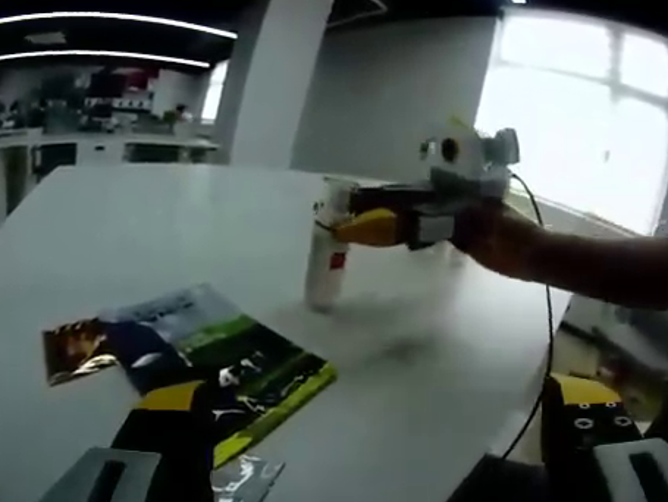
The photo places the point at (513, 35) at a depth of 194 cm.
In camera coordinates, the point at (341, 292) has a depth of 34 cm.
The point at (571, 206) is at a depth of 185 cm.
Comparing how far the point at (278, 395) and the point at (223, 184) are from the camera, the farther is the point at (223, 184).
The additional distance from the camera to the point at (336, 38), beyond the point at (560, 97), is 157 cm.
